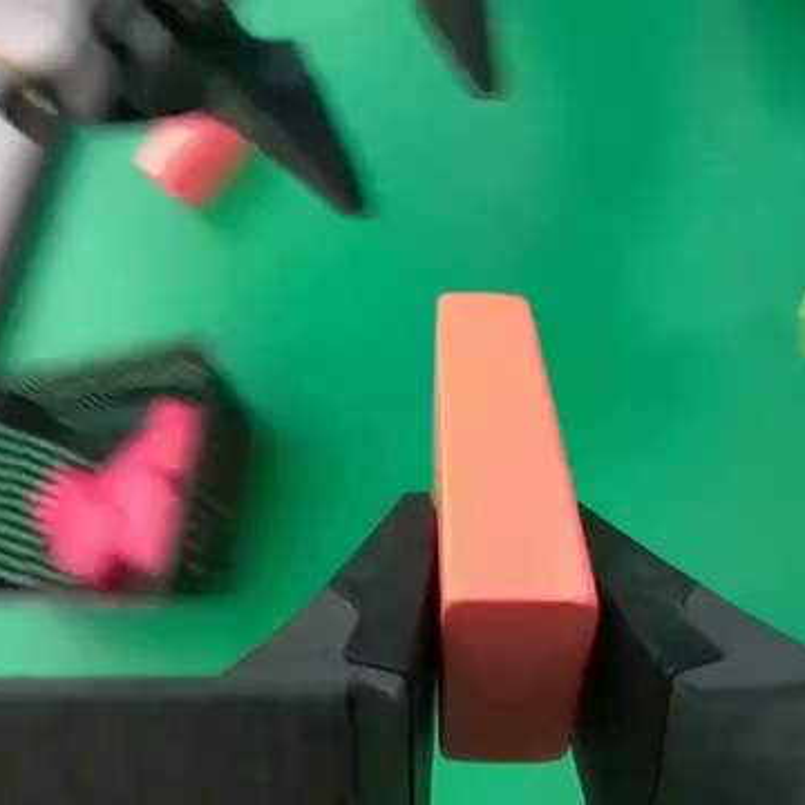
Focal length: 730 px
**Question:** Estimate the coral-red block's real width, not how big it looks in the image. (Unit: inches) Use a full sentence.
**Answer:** Side to side, the width of the coral-red block is about 0.6 inches.

